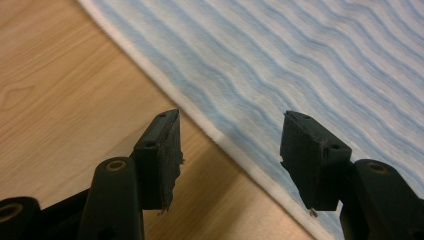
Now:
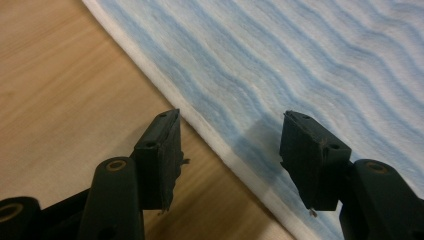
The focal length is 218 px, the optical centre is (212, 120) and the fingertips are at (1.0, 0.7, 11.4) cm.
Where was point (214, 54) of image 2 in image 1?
[196, 49]
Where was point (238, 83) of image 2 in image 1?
[216, 71]
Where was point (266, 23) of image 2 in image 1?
[239, 23]
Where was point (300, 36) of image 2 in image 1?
[267, 33]
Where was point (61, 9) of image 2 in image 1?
[69, 18]
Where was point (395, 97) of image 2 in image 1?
[346, 80]
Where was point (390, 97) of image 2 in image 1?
[341, 80]
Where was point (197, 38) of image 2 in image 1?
[182, 37]
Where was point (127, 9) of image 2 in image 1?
[123, 16]
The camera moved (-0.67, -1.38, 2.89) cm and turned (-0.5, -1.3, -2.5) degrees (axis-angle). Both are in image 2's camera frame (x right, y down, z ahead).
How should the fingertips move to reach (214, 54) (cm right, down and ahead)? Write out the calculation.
Match in image 1: (196, 49)
Lens distortion: small
Without the rotation = (196, 49) rotated by (0.5, 1.3, 2.5) degrees = (204, 46)
Shift in x = 204 - 214 = -10 px
Pixels from centre = 204 - 212 = -8 px
Depth = (focal length · move right - pixels from centre · move ahead) / shift = (218 · (-0.67) - (-8) · 2.89) / (-10) = (-146.06 - (-23.12)) / (-10) = -122.94 / (-10) = 12.3 cm
Right of the camera = (x - centre x) · depth / focal length = (214 - 212) · 12.3 / 218 = 0.1 cm
Down from the camera = (y - centre y) · depth / focal length = (54 - 120) · 12.3 / 218 = -3.7 cm
From the fingertips = (right, down, depth) - fingertips = (0.1, -3.7, 12.3) - (1.0, 0.7, 11.4) = (-0.9, -4.4, 0.9) cm
Between the fingers? no
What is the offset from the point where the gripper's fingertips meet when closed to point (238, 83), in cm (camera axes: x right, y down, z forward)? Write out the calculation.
Match in image 1: (216, 71)
Lens distortion: small
Without the rotation = (216, 71) rotated by (0.5, 1.3, 2.5) degrees = (223, 69)
Shift in x = 223 - 238 = -15 px
Pixels from centre = 223 - 212 = 11 px
Depth = (focal length · move right - pixels from centre · move ahead) / shift = (218 · (-0.67) - 11 · 2.89) / (-15) = (-146.06 - 31.79) / (-15) = -177.85 / (-15) = 11.9 cm
Right of the camera = (x - centre x) · depth / focal length = (238 - 212) · 11.9 / 218 = 1.4 cm
Down from the camera = (y - centre y) · depth / focal length = (83 - 120) · 11.9 / 218 = -2.0 cm
From the fingertips = (right, down, depth) - fingertips = (1.4, -2.0, 11.9) - (1.0, 0.7, 11.4) = (0.4, -2.7, 0.5) cm
Between the fingers? no
